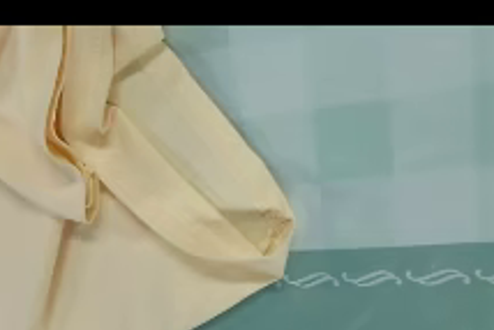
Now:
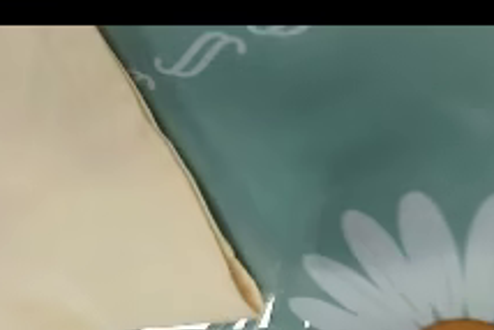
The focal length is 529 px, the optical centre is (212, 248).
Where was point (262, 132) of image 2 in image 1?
[274, 316]
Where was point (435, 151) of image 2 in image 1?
out of view
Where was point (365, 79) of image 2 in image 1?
[326, 306]
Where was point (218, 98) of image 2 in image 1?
[256, 296]
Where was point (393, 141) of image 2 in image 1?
out of view
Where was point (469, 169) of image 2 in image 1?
out of view
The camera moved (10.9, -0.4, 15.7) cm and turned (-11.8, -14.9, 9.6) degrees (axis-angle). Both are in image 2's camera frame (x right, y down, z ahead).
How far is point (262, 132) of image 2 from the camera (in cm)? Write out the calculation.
Same point in image 1: (274, 316)
Lens distortion: small
Corrected for the turn = (274, 316) rotated by (11.8, 14.9, -9.6) degrees = (423, 183)
Shift in x = 423 - 262 = 161 px
Pixels from centre = 423 - 212 = 211 px
Depth = (focal length * move right - pixels from centre * move ahead) / shift = (529 * 10.9 - 211 * 15.7) / 161 = (5766.1 - 3312.7) / 161 = 2453.4 / 161 = 15.2 cm
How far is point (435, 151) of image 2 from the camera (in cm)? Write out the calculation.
Same point in image 1: out of view, so can't triangulate
Depth by eye ~ 13.3 cm
